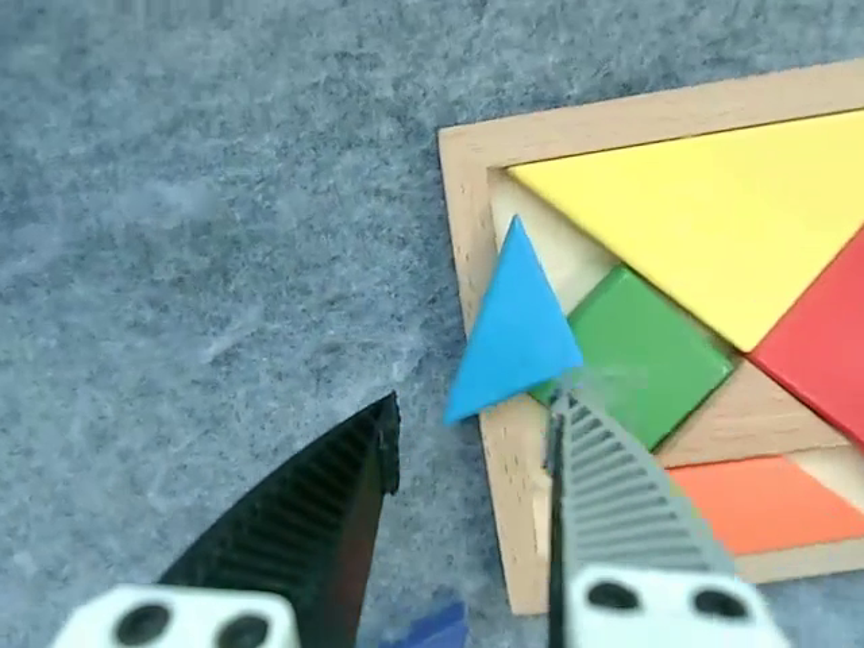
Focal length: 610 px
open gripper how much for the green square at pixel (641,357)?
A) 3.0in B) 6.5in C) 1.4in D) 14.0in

C

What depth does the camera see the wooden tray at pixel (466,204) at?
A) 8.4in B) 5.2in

B

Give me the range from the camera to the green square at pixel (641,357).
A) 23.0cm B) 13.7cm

B

